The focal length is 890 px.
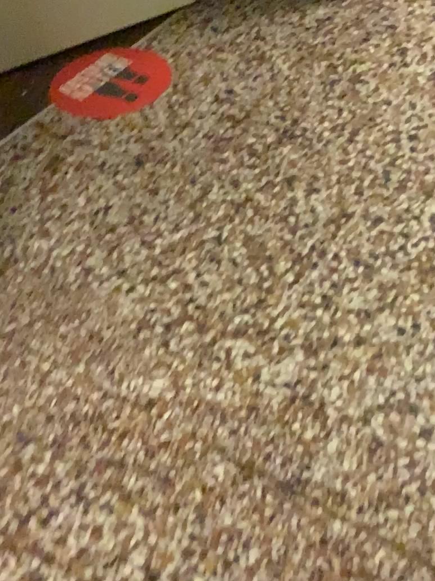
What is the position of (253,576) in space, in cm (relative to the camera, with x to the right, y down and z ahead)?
(5, 39, 124)

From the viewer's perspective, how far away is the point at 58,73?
2237 mm

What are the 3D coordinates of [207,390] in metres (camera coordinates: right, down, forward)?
(-0.02, 0.16, 1.49)

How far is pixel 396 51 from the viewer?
2.10 metres

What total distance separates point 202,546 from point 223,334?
400 mm

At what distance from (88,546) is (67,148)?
0.99m

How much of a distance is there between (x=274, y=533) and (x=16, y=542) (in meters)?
0.38

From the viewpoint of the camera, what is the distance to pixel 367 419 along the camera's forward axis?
140cm

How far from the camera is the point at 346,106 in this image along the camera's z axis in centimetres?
198

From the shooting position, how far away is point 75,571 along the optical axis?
129 centimetres

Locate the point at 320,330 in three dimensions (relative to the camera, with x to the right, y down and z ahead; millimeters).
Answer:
(179, 69, 1537)

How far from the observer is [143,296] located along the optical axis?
1.66 meters

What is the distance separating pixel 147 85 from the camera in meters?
2.13

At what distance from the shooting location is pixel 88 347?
159 cm

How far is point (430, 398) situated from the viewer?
4.61ft
